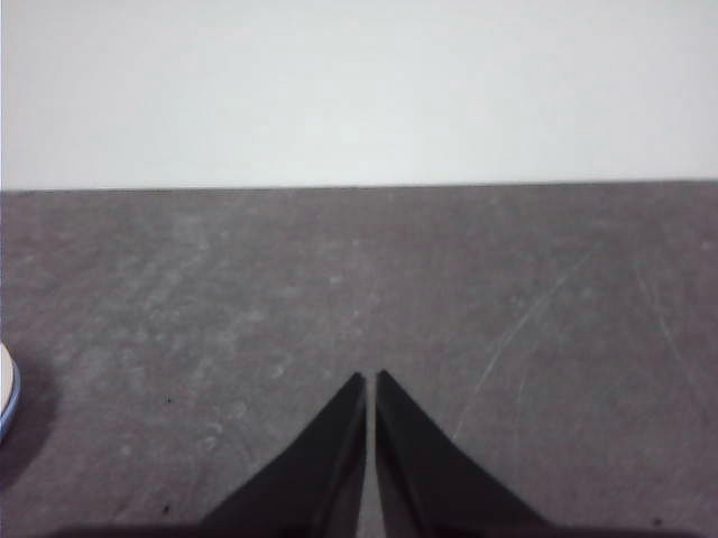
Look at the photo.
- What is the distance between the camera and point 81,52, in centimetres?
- Around 63.6 cm.
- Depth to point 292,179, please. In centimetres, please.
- 71.3 cm from the camera.
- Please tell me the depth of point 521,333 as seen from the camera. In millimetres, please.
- It's about 398 mm away.
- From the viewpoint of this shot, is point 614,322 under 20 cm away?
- No.
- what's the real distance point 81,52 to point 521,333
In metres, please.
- Around 0.625 m, point to point.
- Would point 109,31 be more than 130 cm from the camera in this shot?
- No.
